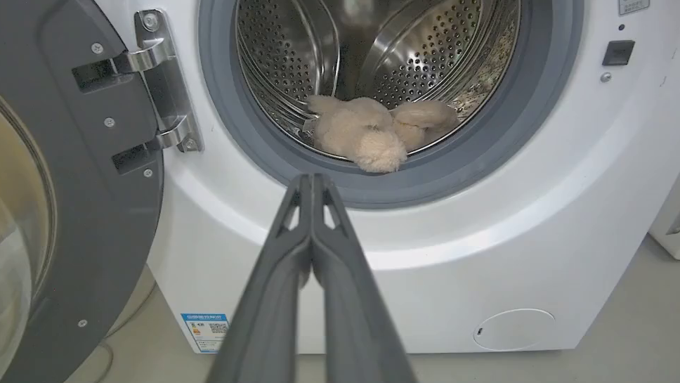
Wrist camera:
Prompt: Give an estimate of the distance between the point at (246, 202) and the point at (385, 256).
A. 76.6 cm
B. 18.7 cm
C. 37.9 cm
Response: B

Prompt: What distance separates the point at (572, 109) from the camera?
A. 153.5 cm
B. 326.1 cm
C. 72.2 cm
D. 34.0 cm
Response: D

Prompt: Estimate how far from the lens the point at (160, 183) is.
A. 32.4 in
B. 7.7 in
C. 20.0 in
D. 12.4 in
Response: D

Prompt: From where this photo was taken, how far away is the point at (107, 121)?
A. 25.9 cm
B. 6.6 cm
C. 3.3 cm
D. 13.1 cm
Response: A

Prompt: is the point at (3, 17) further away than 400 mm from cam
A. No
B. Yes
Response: A

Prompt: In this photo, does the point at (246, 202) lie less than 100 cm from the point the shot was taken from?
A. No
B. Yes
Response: B

